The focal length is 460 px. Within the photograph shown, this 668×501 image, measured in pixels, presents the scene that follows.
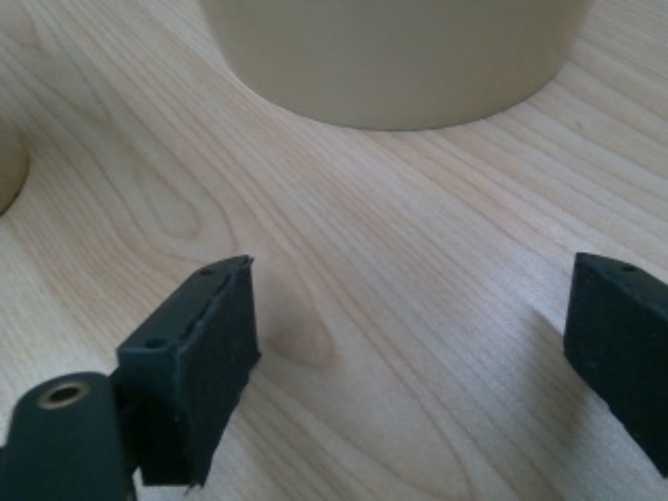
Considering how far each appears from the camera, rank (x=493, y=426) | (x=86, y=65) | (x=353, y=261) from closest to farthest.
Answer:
(x=493, y=426) < (x=353, y=261) < (x=86, y=65)

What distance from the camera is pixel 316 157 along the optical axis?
0.437 ft

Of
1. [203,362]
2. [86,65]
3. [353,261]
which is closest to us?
[203,362]

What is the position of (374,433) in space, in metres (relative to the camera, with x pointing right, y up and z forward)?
(0.009, -0.038, 0.094)

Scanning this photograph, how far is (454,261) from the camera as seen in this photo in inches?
4.44

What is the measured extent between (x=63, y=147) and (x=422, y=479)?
13.5 cm

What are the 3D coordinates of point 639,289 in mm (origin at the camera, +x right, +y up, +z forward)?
(50, -6, 70)

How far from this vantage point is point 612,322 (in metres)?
0.073

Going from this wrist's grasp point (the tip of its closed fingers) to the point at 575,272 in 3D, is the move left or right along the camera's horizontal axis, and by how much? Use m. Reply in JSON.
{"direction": "right", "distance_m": 0.028}

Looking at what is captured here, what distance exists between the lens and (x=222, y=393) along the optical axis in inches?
2.83

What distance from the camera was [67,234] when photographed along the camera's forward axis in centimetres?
12.6

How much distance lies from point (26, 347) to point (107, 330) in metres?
0.018

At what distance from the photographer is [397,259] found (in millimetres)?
114

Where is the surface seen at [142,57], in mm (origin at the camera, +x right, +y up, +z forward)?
(-65, 67, 162)

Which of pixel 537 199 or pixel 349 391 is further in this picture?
pixel 537 199

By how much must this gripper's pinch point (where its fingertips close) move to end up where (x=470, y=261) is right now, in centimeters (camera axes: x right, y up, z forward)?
(1.6, 0.4, 0.1)

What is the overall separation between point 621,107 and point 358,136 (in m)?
0.084

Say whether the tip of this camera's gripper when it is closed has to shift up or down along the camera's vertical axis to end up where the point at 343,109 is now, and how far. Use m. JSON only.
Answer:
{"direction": "up", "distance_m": 0.048}

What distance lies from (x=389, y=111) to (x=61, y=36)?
0.125 metres

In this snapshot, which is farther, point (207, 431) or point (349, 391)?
point (349, 391)

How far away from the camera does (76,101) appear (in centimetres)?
15.2

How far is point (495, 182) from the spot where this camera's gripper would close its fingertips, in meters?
0.039

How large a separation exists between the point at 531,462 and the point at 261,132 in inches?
4.42

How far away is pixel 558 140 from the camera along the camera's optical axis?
13.0cm

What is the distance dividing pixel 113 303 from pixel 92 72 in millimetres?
90

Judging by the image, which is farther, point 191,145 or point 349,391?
point 191,145

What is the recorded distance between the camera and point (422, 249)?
115mm
